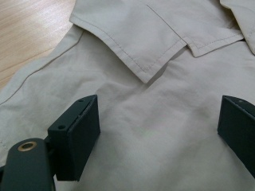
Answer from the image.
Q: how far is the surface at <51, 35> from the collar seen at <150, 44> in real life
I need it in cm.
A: 8.8 cm
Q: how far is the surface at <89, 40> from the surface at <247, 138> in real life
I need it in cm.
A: 12.2 cm
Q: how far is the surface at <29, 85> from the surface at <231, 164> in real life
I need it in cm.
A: 12.5 cm
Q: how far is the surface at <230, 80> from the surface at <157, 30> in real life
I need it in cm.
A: 6.0 cm
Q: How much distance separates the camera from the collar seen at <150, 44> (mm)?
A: 114 mm
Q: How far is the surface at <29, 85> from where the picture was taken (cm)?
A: 11.3 cm
